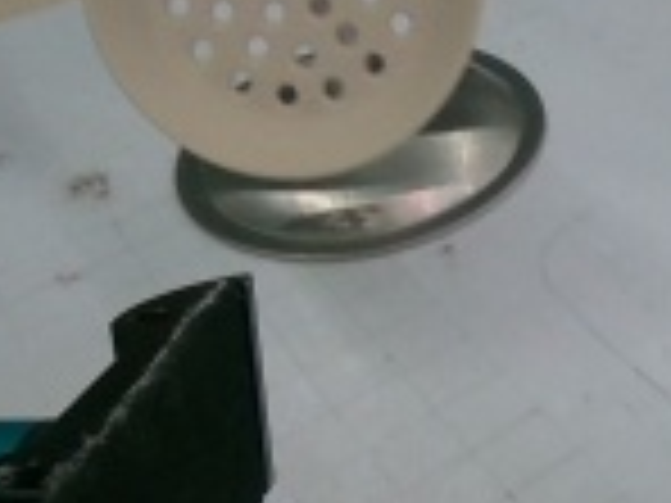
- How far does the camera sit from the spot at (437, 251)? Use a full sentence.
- The depth at the spot at (437, 251) is 0.346m.
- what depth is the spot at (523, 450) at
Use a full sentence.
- The range from the camera to the spot at (523, 450) is 0.274m.
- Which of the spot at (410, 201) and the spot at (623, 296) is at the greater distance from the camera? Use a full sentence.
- Of the pair the spot at (410, 201) and the spot at (623, 296), the one farther out is the spot at (410, 201).
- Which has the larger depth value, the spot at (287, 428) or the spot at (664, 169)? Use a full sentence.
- Seen from the camera, of the spot at (287, 428) and the spot at (664, 169) the further one is the spot at (664, 169).
